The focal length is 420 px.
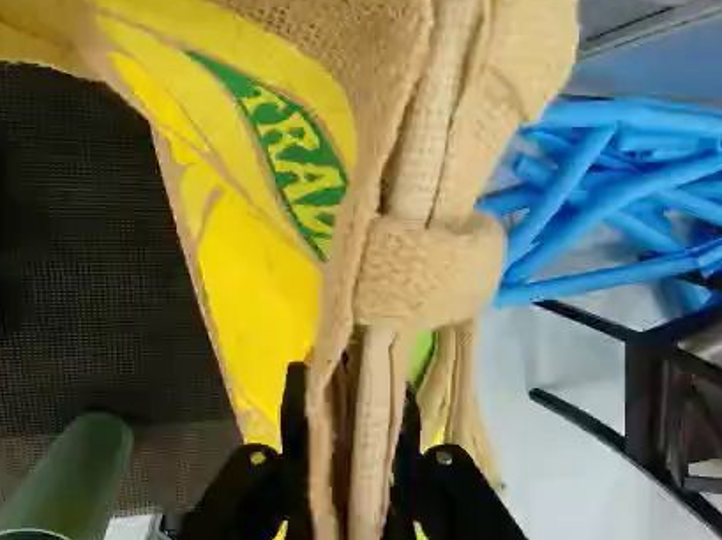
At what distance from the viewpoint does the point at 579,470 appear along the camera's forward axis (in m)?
1.53

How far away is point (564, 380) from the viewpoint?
1.43m

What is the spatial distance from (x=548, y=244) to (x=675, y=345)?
0.37 meters

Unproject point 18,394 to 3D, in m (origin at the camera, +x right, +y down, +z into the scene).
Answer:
(-0.356, 0.129, 0.421)

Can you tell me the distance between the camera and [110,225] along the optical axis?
0.41 meters

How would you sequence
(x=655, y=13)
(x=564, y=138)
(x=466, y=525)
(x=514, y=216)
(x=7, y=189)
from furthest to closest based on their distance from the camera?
(x=514, y=216) → (x=564, y=138) → (x=655, y=13) → (x=7, y=189) → (x=466, y=525)

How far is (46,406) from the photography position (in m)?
0.43

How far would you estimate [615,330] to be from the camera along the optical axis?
1039mm

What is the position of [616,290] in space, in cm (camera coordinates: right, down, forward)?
(83.7, 6.8, 140.9)

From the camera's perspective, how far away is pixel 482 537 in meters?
0.10

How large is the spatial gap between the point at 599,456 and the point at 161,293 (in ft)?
5.48

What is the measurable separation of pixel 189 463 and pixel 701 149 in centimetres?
142.4

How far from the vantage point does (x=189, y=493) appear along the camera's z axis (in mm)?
495

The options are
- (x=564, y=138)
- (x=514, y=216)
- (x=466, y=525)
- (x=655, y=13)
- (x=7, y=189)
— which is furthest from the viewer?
(x=514, y=216)

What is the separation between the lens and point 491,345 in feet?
4.36

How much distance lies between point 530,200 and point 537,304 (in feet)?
1.00

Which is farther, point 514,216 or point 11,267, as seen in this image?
point 514,216

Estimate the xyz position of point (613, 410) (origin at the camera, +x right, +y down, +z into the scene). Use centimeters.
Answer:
(89.0, 49.8, 150.9)

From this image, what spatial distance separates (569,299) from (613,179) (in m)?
0.41

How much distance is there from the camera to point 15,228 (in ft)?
1.27

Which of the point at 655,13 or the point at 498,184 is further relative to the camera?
the point at 498,184

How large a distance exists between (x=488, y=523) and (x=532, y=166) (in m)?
1.14

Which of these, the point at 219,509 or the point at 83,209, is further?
the point at 83,209
